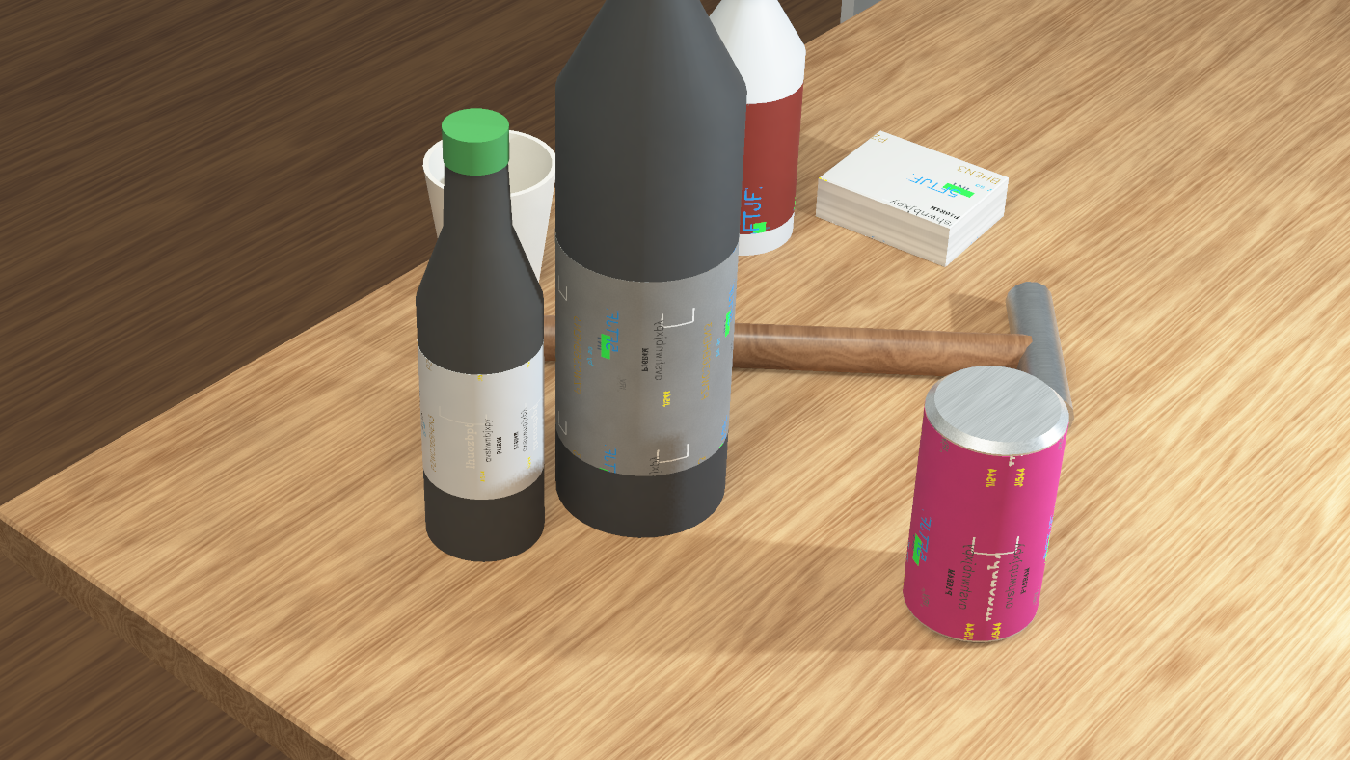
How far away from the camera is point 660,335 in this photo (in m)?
1.081

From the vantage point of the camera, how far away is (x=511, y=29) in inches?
115.98

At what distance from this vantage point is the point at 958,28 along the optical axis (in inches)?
63.25

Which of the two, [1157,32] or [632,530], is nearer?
[632,530]

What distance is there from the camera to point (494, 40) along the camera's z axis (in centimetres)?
292.1

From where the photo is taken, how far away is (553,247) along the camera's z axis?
4.484 feet

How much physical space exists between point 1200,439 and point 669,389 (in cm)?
31.5

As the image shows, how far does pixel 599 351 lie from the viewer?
1093 mm

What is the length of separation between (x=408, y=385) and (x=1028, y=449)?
37.8 centimetres

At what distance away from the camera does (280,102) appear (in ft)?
9.112

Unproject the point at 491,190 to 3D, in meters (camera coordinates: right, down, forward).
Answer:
(-0.082, -0.085, 1.029)

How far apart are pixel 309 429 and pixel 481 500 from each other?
0.488 ft

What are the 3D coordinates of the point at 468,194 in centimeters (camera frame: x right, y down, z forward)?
(-9.3, -8.3, 102.8)

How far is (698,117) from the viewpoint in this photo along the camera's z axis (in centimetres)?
102.1

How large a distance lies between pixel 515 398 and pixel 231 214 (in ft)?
5.119

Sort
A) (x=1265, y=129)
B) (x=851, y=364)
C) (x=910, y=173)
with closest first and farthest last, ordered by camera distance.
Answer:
(x=851, y=364)
(x=910, y=173)
(x=1265, y=129)

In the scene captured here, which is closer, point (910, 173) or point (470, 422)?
point (470, 422)
